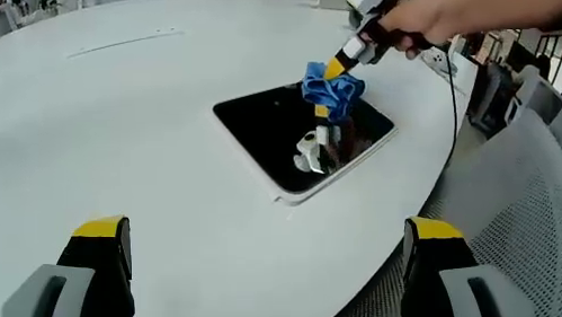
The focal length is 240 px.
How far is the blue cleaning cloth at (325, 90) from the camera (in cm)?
37.7
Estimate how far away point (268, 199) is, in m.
0.223
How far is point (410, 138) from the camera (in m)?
0.334
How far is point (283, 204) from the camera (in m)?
0.220
